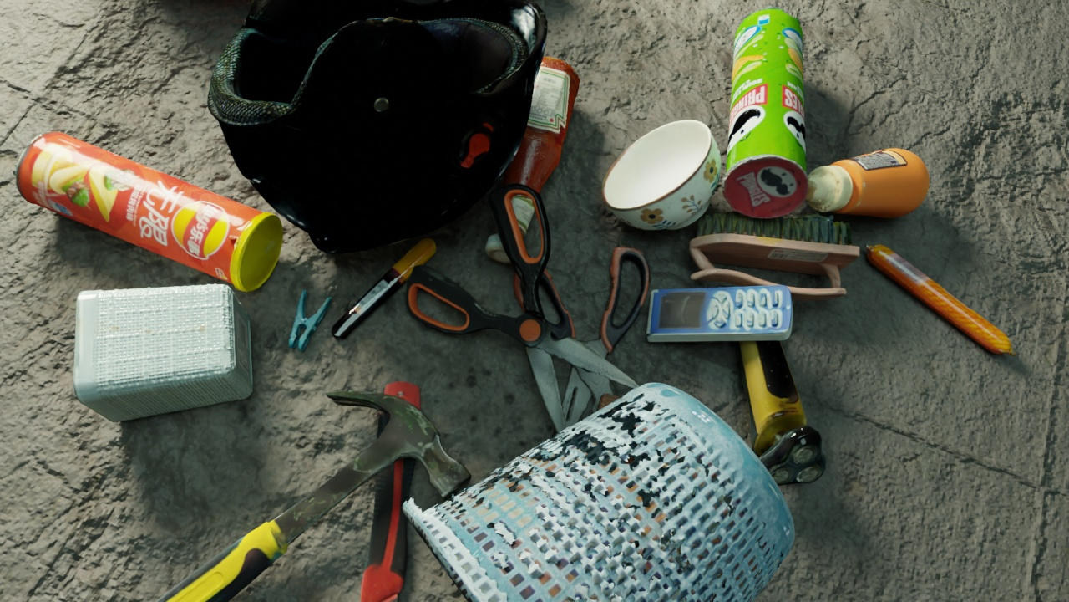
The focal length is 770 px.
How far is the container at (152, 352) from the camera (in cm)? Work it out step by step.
Opposite edges: (74, 354), (251, 355)
Real size across the view ≈ 14.3 cm
Size in pixels = sqrt((251 - 74)^2 + (355 - 354)^2) = 177 px
Distance from the camera = focal length * real size / size in pixels = 770 * 14.3 / 177 = 62.2 cm
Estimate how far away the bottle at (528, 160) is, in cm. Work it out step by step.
Opposite edges: (566, 62), (500, 263)
Real size across the view ≈ 19.9 cm
Size in pixels = sqrt((566 - 500)^2 + (263 - 62)^2) = 212 px
Distance from the camera = focal length * real size / size in pixels = 770 * 19.9 / 212 = 72.3 cm
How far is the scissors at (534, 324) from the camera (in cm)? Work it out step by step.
Opposite edges: (493, 193), (603, 406)
Real size across the view ≈ 20.5 cm
Size in pixels = sqrt((603 - 493)^2 + (406 - 193)^2) = 240 px
Distance from the camera = focal length * real size / size in pixels = 770 * 20.5 / 240 = 65.8 cm
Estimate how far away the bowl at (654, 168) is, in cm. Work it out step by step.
Opposite edges: (603, 183), (719, 182)
Real size across the view ≈ 10.8 cm
Size in pixels = sqrt((719 - 603)^2 + (183 - 182)^2) = 116 px
Distance from the camera = focal length * real size / size in pixels = 770 * 10.8 / 116 = 71.7 cm
